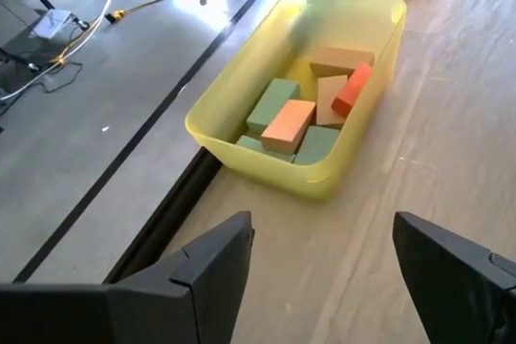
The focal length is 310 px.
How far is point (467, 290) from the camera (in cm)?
6.7
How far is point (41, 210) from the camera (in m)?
1.561
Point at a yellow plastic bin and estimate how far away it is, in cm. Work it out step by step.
Position in the image: (359, 24)
Endpoints: (242, 47), (371, 112)
Span in the image = √((371 - 242)² + (112 - 47)²) = 144 px
True span ≈ 13.1 cm
Depth = focal length × true span / span in the image = 310 × 13.1 / 144 = 28.2 cm
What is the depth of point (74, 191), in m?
1.580
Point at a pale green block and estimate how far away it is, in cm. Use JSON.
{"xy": [283, 89], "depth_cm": 31.0}
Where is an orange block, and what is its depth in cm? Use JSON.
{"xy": [283, 133], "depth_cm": 26.4}
